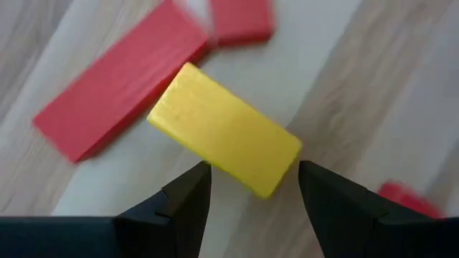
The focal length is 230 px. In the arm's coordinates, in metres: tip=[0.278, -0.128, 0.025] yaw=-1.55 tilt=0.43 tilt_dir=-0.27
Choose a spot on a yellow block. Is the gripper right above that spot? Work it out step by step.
Yellow block: at (223, 129)
Spot straight below the gripper: (253, 171)
Offset right in the picture: about -0.015 m
Offset up in the picture: about 0.018 m
Picture right, in the arm's axes = (cos(yaw), sin(yaw)) = (cos(-1.55), sin(-1.55)) = (0.021, -1.000)
Picture up, in the arm's axes = (-sin(yaw), cos(yaw)) = (1.000, 0.021)
Move = offset right * picture right + offset up * picture up = -0.015 * (0.021, -1.000) + 0.018 * (1.000, 0.021) = (0.018, 0.015) m
Goal = tip + move = (0.278, -0.128) + (0.018, 0.015) = (0.296, -0.113) m
Length of the move = sqrt(0.018^2 + 0.015^2) = 0.023 m
Lined up (within 0.02 m)? 0.023 >= 0.02, so no
